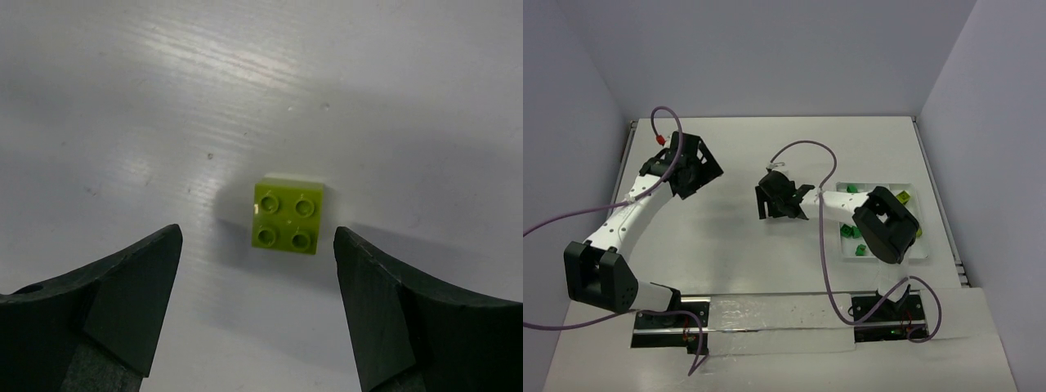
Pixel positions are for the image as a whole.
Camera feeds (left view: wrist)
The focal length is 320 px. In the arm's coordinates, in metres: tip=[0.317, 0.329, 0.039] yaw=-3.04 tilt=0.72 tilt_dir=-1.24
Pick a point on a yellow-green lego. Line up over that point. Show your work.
Yellow-green lego: at (288, 217)
Where the gripper would land: (258, 232)
Error right in the picture ≈ 0.014 m
Error up in the picture ≈ 0.008 m
Picture right, in the arm's axes = (cos(yaw), sin(yaw)) = (cos(-3.04), sin(-3.04)) = (-0.995, -0.101)
Picture up, in the arm's axes = (-sin(yaw), cos(yaw)) = (0.101, -0.995)
Move = error right × picture right + error up × picture up = 0.014 × (-0.995, -0.101) + 0.008 × (0.101, -0.995) = (-0.013, -0.009) m
Goal = tip + move = (0.317, 0.329) + (-0.013, -0.009) = (0.304, 0.320) m
Length of the move = √((-0.013)² + (-0.009)²) = 0.016 m
Lined up before the move (within 0.02 m)? 0.016 < 0.02, so yes
